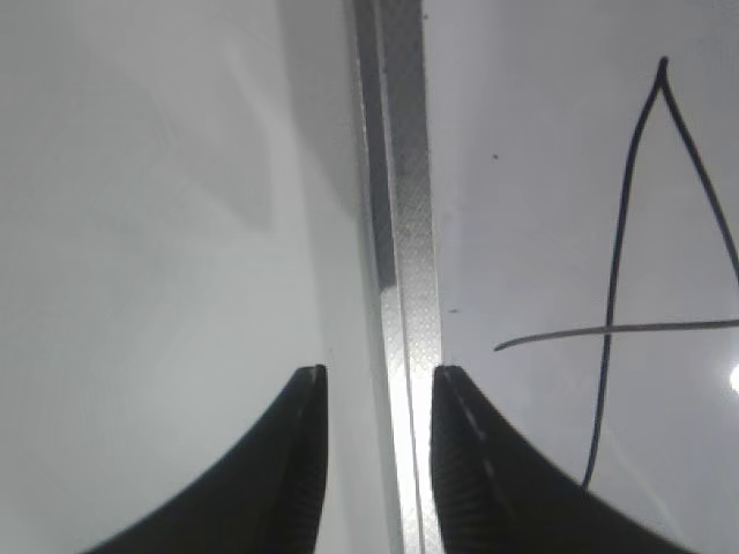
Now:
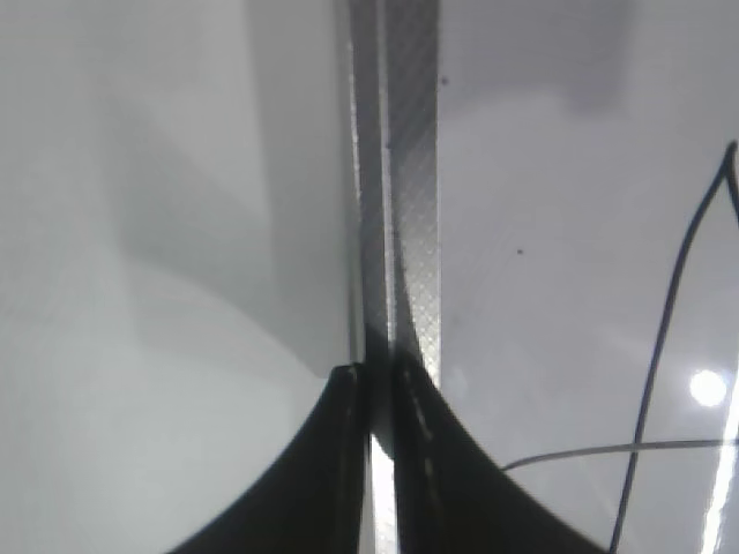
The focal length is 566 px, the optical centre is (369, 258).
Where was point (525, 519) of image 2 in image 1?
on the gripper
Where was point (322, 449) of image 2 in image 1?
on the gripper
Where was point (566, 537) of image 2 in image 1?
on the gripper
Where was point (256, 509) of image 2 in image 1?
on the gripper
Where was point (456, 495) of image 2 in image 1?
on the gripper
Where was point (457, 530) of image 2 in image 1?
on the gripper
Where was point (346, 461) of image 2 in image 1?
on the gripper
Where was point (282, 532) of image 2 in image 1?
on the gripper
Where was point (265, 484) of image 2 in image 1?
on the gripper
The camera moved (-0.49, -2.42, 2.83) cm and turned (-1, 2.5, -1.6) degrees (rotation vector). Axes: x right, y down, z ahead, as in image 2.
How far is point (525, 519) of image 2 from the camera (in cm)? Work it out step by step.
Match in image 1: it moves with the camera, so can't triangulate
Depth by eye ≈ 6.7 cm
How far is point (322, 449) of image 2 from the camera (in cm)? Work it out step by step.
Match in image 1: it moves with the camera, so can't triangulate
Depth by eye ≈ 8.4 cm
